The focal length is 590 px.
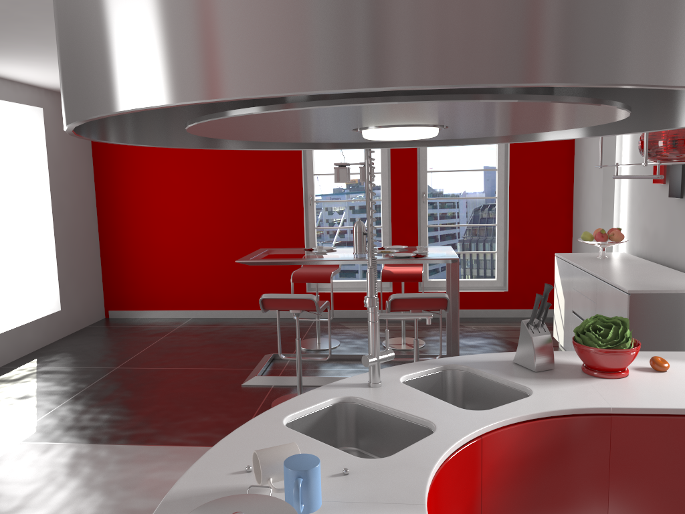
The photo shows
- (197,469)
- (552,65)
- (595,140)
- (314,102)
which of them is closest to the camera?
(552,65)

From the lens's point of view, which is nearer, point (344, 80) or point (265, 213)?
point (344, 80)

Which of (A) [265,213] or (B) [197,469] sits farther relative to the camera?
(A) [265,213]

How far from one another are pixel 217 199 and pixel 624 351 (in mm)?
5519

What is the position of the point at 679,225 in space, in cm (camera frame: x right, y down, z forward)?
(252, -24, 444)

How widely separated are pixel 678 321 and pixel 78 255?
5886 millimetres

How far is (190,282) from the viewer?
23.2 feet

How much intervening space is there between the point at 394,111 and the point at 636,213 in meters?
5.46

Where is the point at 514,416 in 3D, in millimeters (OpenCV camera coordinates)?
(519, 482, 1793)

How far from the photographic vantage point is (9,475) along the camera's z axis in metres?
3.34

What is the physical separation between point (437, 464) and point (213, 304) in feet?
19.1

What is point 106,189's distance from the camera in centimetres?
702

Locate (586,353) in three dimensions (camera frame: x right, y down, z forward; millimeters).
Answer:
(866, 342, 2102)

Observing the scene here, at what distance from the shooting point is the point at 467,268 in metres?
6.83

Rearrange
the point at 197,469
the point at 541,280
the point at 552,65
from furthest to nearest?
the point at 541,280 → the point at 197,469 → the point at 552,65

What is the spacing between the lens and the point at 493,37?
12.0 inches

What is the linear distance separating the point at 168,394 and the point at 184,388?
154 millimetres

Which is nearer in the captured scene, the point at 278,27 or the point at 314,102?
the point at 278,27

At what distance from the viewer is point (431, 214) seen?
6793 mm

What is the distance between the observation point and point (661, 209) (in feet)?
15.6

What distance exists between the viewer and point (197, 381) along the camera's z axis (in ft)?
15.9

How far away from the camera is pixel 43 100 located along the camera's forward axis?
19.9 feet

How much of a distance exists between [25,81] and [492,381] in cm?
539
